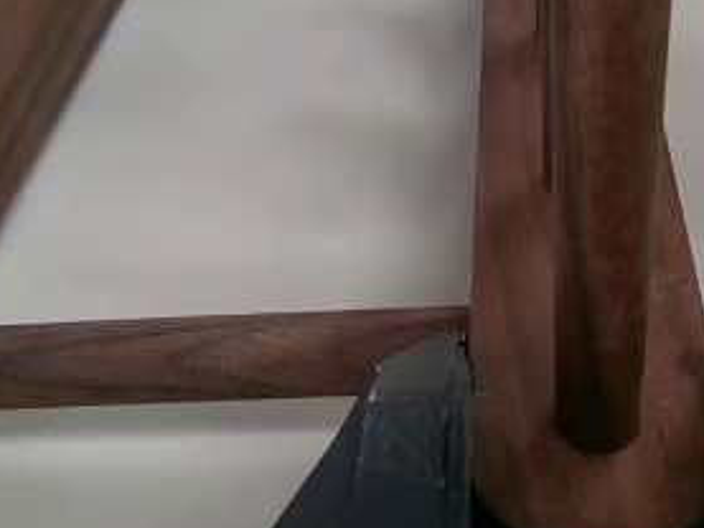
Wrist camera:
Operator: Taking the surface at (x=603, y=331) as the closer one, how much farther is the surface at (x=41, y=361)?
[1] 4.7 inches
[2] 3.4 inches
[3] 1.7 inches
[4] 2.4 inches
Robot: 3
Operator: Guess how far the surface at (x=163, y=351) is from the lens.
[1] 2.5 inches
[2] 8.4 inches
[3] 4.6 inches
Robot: 3
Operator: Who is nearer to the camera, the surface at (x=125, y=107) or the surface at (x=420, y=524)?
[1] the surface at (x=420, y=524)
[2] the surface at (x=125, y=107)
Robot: 1
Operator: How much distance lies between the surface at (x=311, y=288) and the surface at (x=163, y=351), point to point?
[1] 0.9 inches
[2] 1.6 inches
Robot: 2
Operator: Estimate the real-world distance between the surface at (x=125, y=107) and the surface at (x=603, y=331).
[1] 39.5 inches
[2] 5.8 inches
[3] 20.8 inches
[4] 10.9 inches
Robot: 2
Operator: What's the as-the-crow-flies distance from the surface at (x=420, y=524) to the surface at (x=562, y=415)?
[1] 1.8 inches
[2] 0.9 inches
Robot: 2
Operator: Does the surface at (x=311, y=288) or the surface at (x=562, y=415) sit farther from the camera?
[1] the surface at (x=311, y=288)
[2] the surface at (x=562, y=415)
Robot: 1
